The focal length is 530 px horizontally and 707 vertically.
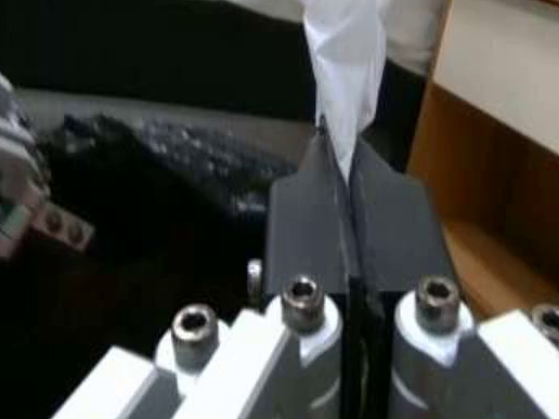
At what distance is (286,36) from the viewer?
850 millimetres

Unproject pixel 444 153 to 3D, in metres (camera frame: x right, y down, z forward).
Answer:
(0.317, -0.081, 0.996)

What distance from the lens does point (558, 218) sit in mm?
989

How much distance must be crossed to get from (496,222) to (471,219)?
62 mm

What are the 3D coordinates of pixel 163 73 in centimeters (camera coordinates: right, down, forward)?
(-17.2, -15.2, 77.9)

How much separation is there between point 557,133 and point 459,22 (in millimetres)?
236

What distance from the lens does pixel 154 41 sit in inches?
30.01

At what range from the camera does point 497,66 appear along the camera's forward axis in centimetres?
79.0

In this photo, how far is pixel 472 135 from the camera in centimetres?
100.8

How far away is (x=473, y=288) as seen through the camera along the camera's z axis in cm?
85.2

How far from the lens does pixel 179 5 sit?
2.503ft

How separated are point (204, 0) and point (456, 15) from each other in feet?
1.38

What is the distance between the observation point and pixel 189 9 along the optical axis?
2.526 feet

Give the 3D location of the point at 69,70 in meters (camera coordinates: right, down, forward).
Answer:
(-0.288, -0.144, 0.726)

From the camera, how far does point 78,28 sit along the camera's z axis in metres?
0.72

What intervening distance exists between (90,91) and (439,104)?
0.60 m
